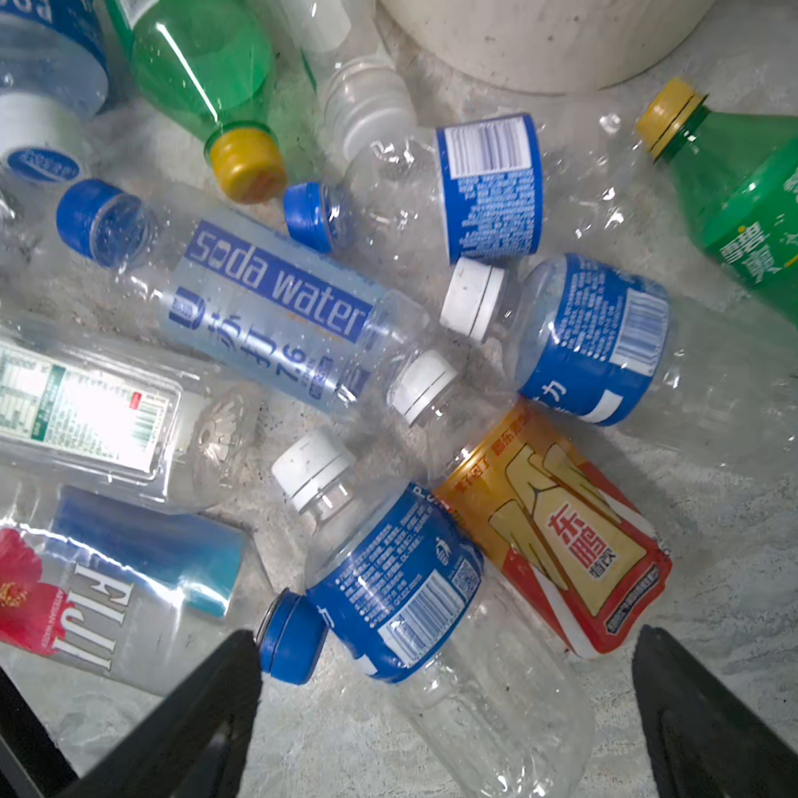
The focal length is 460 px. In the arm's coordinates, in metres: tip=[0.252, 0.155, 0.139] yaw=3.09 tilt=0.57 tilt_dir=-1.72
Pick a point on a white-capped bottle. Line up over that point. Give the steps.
White-capped bottle: at (395, 580)
Going straight down, the gripper lands at: (426, 561)
Offset right in the image ≈ -0.012 m
Offset up in the image ≈ -0.005 m
Image right, in the arm's axes = (cos(yaw), sin(yaw)) = (cos(3.09), sin(3.09)) = (-0.999, 0.052)
Image up, in the arm's axes = (-sin(yaw), cos(yaw)) = (-0.052, -0.999)
Move = offset right · image right + offset up · image up = -0.012 · (-0.999, 0.052) + (-0.005) · (-0.052, -0.999) = (0.012, 0.004) m
New position = tip + move = (0.252, 0.155) + (0.012, 0.004) = (0.264, 0.159) m
Distance to move = √(0.012² + 0.004²) = 0.013 m
Lined up before the move (within 0.02 m)? 0.013 < 0.02, so yes
